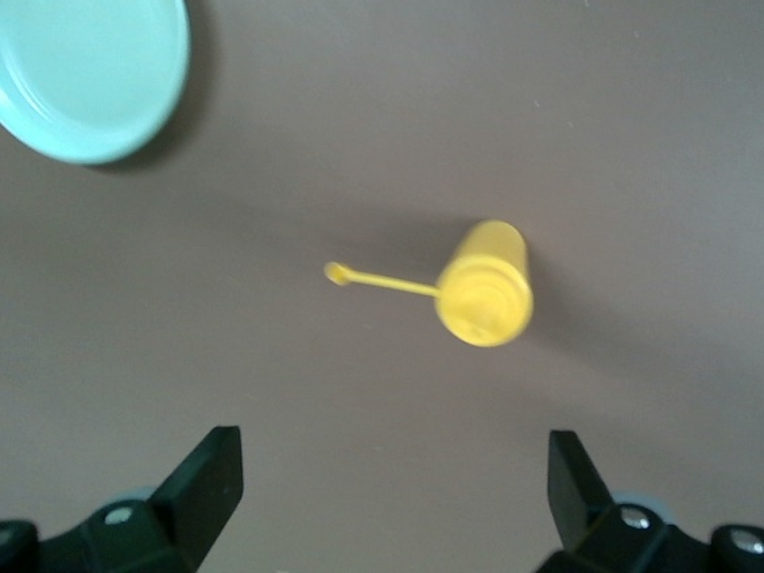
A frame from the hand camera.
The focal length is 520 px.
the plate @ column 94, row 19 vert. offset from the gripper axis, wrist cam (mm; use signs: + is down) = -216
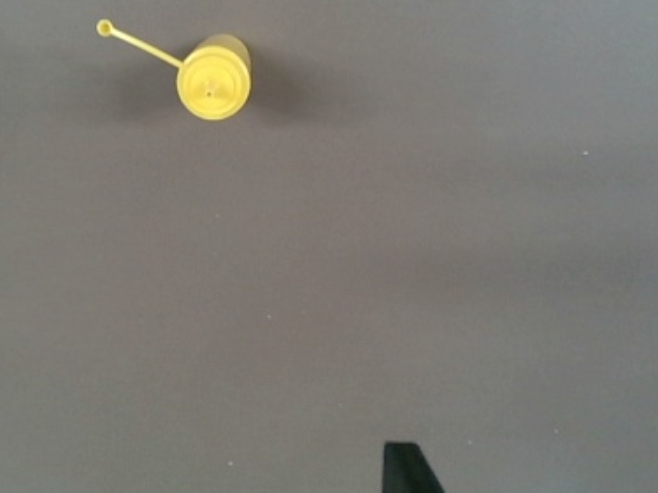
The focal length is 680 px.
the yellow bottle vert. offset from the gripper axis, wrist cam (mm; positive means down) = -110
